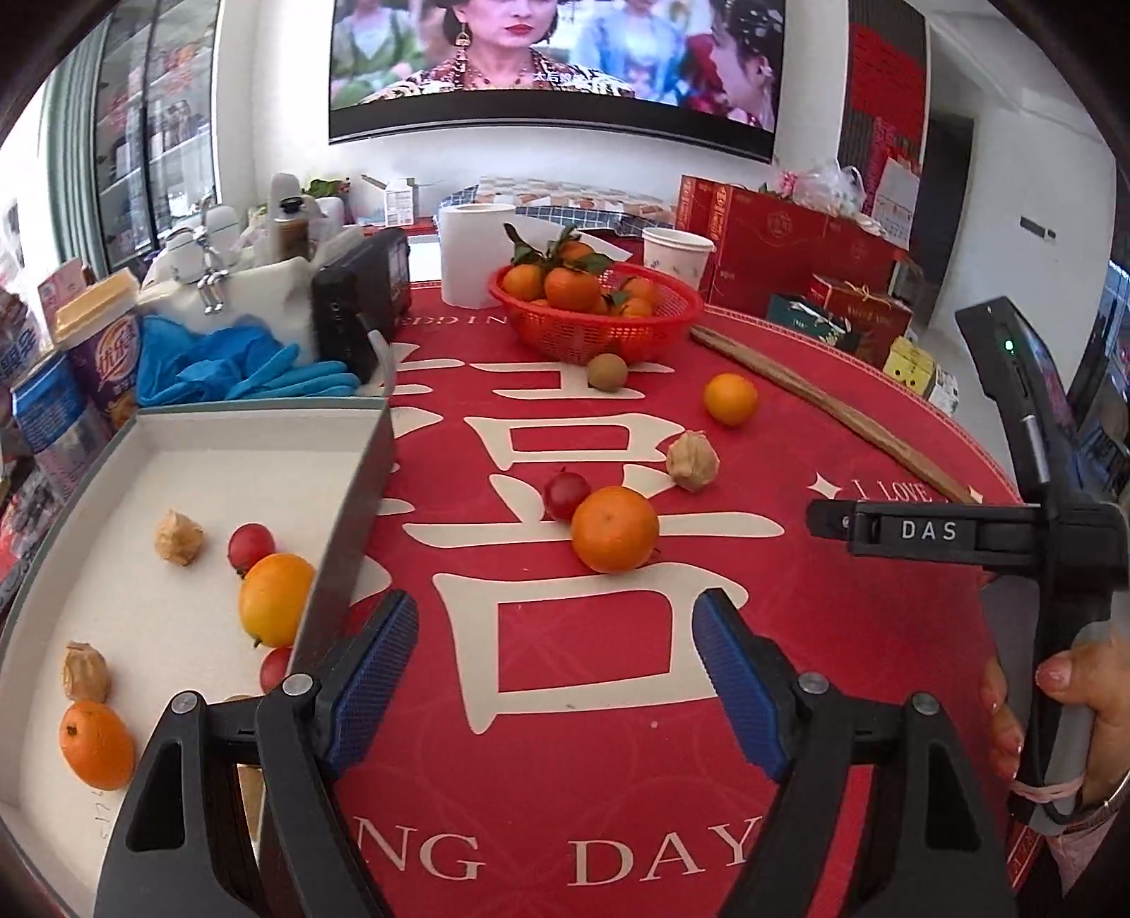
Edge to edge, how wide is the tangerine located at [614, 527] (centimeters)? 3.5 centimeters
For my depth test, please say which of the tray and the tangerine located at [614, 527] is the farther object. The tray
